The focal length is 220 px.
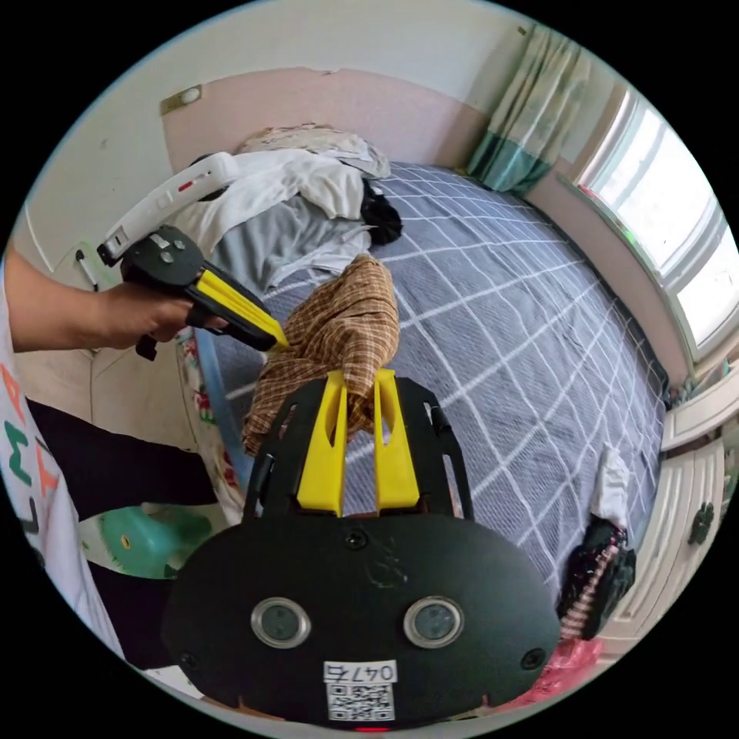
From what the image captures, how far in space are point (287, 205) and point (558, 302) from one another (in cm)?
102.7

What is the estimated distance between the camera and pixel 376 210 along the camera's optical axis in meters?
0.534

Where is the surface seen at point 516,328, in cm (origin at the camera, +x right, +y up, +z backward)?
(43.5, 13.3, -55.4)

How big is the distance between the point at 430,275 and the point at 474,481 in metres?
0.532

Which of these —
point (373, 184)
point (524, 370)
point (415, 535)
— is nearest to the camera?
point (415, 535)

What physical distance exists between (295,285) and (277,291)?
4.6 centimetres

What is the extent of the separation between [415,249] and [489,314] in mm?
299

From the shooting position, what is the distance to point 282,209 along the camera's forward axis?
42.0 centimetres

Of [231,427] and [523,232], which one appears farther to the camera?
[523,232]

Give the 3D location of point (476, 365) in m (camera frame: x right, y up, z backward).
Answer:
(0.252, 0.018, -0.482)

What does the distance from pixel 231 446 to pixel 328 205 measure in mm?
590

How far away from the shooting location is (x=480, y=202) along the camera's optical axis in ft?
2.997

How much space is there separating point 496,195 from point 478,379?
1.523 metres

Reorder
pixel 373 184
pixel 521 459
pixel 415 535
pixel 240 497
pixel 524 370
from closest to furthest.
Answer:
pixel 415 535
pixel 240 497
pixel 521 459
pixel 524 370
pixel 373 184

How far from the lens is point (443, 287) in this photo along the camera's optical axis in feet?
1.814

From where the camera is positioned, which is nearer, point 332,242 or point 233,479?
point 233,479

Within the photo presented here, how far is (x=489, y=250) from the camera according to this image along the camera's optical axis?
68.8 centimetres

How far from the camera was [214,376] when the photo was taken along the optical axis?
365 millimetres

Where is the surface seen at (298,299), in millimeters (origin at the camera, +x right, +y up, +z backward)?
(-165, 168, -459)

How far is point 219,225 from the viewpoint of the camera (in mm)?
349

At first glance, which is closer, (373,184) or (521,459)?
(521,459)

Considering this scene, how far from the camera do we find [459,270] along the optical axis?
23.50 inches

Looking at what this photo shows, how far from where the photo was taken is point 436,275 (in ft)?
1.859
